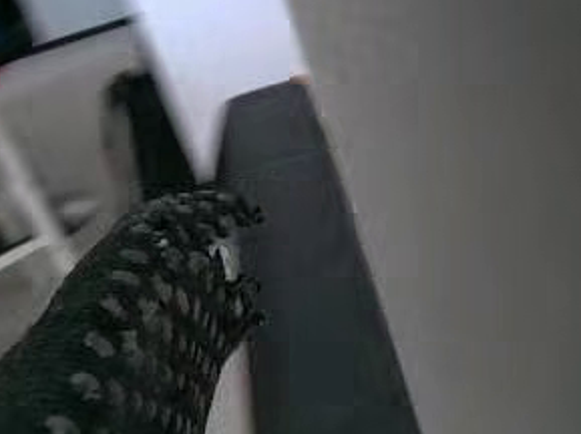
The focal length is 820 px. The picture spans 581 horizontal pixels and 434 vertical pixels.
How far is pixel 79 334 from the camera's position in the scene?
0.255ft

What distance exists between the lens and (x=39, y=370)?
72 millimetres

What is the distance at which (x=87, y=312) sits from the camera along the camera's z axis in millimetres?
76

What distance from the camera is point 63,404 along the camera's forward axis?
0.069 meters
